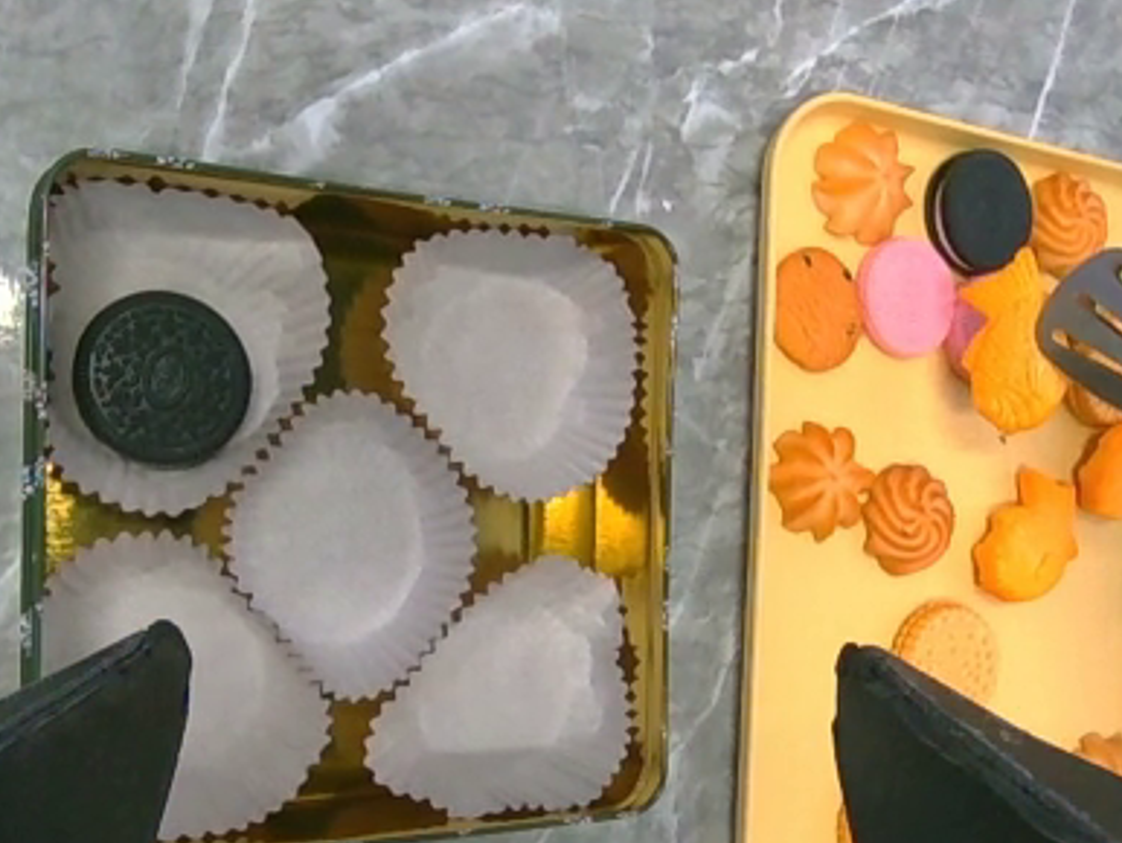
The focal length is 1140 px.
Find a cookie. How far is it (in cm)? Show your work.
Location: (905, 518)
Edge pixels: (908, 463), (908, 574)
Span in pixels = 574 - 463 = 111 px
Actual span ≈ 4.1 cm
Depth = focal length * actual span / span in pixels = 1140 * 4.1 / 111 = 42.1 cm
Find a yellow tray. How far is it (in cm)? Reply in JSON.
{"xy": [1108, 640], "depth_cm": 48.3}
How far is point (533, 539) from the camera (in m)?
0.344
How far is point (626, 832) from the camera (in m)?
0.386
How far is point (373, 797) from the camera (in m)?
0.318
